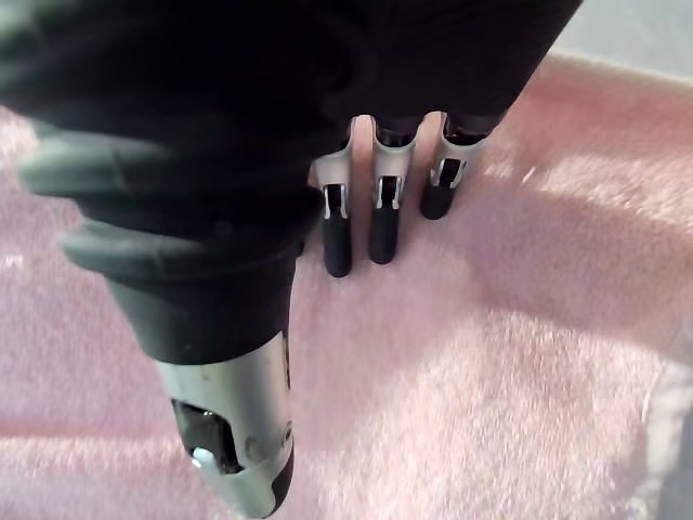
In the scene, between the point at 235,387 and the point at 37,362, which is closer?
the point at 235,387

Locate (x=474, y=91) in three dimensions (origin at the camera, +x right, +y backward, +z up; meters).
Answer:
(0.029, -0.069, 0.038)

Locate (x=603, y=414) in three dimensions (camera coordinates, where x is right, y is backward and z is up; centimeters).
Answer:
(12.8, -15.5, -6.9)

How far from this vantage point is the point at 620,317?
0.16m

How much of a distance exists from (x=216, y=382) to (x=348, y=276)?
0.11 m

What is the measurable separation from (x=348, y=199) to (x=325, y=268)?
0.04 meters

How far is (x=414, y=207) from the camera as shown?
0.522 feet

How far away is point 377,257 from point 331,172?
0.159ft

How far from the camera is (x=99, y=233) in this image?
5.0 centimetres

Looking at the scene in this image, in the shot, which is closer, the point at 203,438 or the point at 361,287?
the point at 203,438

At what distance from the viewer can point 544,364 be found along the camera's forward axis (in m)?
0.16

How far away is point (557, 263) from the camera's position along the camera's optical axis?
6.47 inches

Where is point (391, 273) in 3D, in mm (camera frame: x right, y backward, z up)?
(27, -164, -1)

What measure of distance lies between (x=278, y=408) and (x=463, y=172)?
12.0cm

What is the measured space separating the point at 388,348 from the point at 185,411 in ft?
0.37

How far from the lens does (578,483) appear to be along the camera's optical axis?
0.491 ft

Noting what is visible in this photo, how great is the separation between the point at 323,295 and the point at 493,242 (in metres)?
0.09

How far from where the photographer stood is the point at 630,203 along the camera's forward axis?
155 millimetres

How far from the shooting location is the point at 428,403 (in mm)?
158

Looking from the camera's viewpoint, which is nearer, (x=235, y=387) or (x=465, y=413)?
(x=235, y=387)

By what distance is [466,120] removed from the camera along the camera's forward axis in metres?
0.10
